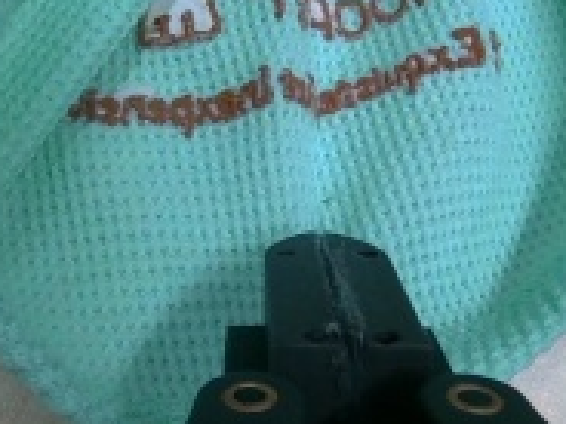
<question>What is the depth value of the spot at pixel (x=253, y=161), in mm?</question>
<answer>Around 100 mm.</answer>
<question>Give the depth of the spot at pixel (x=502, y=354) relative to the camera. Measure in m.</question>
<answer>Around 0.098 m.</answer>
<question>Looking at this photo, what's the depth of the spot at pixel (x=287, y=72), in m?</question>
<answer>Around 0.104 m.</answer>
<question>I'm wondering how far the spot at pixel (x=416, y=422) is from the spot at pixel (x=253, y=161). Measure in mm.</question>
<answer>Around 47 mm.</answer>
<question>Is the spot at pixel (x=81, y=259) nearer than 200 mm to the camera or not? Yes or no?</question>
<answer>Yes.</answer>
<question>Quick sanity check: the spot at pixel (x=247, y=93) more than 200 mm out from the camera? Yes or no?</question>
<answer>No.</answer>
